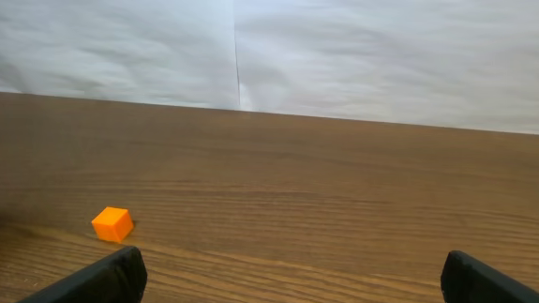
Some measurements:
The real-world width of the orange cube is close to 4.3 centimetres.
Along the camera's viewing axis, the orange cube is 33.0 centimetres out.
